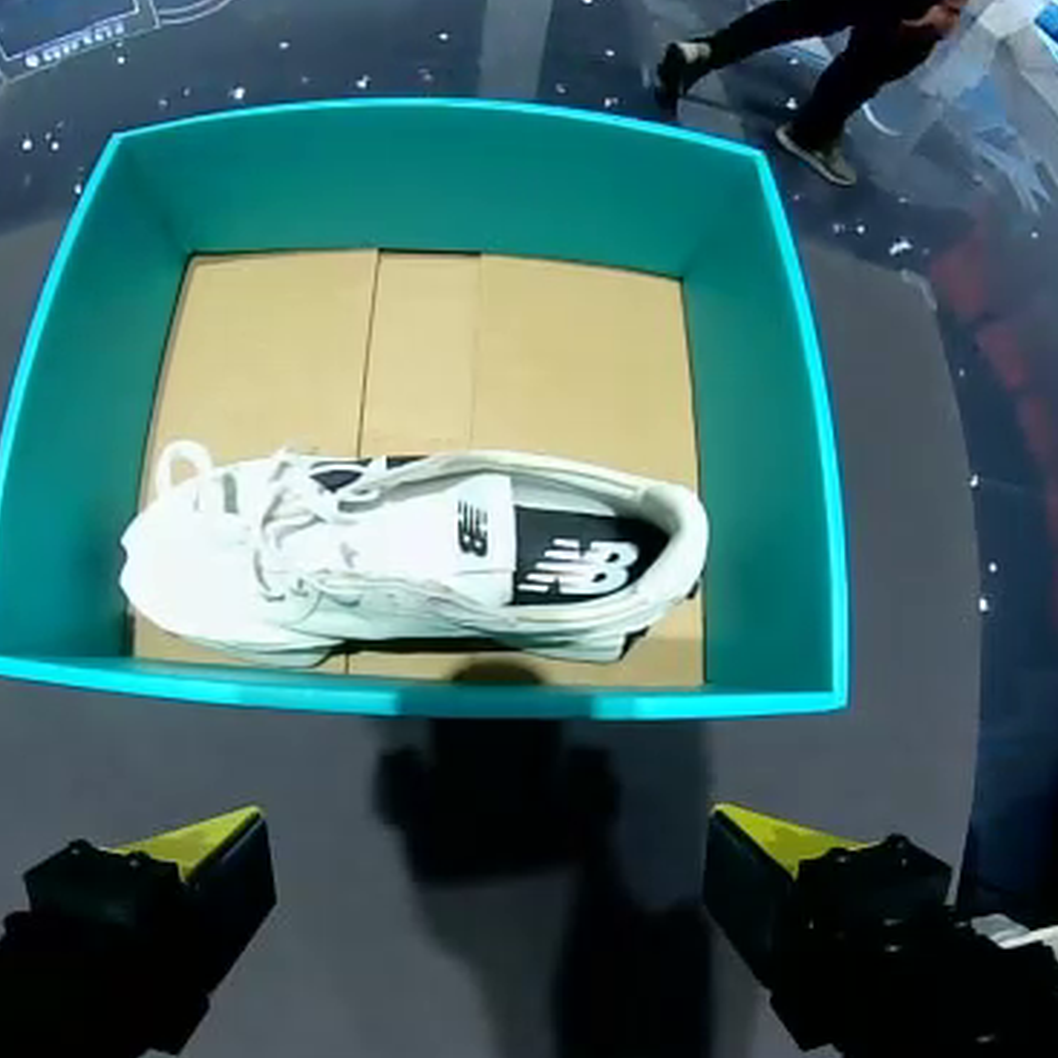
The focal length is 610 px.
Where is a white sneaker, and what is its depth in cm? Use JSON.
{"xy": [286, 557], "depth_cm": 25.6}
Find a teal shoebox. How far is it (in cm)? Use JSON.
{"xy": [356, 174], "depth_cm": 28.7}
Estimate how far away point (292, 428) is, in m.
0.35
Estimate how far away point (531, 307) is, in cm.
36.9
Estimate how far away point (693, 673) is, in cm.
35.5
